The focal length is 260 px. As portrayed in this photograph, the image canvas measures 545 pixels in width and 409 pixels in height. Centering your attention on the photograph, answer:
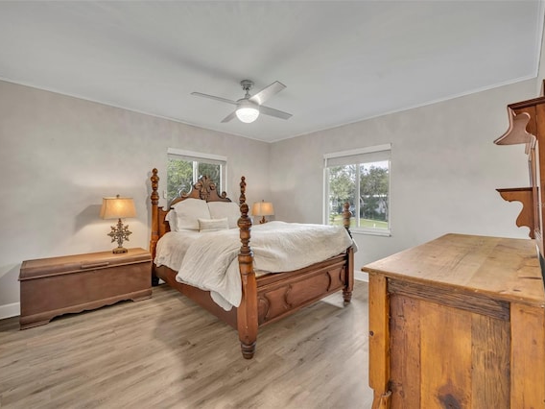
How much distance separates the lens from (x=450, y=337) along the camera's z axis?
1037 millimetres

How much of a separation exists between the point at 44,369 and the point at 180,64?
2.82 m

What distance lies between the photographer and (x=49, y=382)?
1.82m

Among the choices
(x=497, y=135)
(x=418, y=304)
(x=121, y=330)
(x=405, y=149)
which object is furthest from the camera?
(x=405, y=149)

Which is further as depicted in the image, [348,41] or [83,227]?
[83,227]

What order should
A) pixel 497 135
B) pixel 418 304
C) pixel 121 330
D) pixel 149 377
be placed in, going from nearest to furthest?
pixel 418 304
pixel 149 377
pixel 121 330
pixel 497 135

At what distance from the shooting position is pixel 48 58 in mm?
2388

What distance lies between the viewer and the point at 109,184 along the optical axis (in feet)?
11.6

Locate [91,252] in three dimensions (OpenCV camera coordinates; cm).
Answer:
(-235, 63, 331)

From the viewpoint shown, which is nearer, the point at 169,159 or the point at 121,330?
the point at 121,330

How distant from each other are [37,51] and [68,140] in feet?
3.89

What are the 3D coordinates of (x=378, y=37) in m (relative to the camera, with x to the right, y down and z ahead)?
(0.86, -1.35, 2.16)

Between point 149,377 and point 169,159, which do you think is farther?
point 169,159

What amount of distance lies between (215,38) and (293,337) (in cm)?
270

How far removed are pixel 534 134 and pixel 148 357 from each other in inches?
110

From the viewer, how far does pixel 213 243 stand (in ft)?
8.43

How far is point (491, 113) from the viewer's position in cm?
313

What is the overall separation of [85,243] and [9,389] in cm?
184

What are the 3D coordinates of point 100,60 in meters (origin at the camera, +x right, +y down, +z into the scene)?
(-1.65, -1.37, 2.44)

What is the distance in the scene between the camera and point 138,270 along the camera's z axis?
10.7ft

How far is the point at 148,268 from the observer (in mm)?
3324

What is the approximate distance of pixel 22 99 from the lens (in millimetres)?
2899

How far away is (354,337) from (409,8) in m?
2.71
